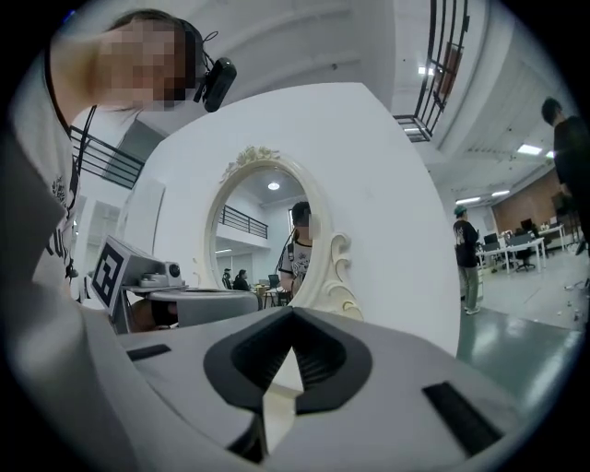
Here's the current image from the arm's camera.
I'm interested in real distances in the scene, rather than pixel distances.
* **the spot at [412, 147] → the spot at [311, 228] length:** 18.8 inches
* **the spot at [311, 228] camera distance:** 15.7 inches
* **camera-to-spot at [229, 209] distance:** 22.5 inches
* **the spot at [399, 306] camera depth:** 11.5 inches
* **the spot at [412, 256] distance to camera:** 12.2 inches
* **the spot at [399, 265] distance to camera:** 12.4 inches
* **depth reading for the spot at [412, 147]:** 14.3 inches
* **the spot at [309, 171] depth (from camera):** 16.2 inches
